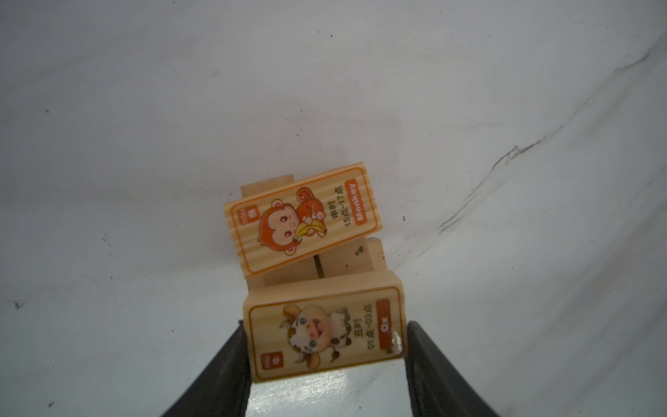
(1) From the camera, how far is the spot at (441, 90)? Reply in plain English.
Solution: It's about 177 mm away.
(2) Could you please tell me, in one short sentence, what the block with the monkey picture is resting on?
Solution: The monkey block is resting on other light wooden pieces.
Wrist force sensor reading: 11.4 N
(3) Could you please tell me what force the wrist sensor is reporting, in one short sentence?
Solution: The wrist force sensor is reporting 11.4 N.
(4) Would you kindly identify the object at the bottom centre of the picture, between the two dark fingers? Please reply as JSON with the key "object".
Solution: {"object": "wooden block with a cartoon ox picture"}
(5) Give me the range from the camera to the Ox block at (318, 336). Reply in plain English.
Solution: It's 86 mm away.
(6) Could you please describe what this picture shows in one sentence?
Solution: Two dark gripper fingers are on either side of a wooden block with an ox picture, next to a tilted block with a monkey picture, with more wooden pieces underneath, above a pale marble-patterned surface.
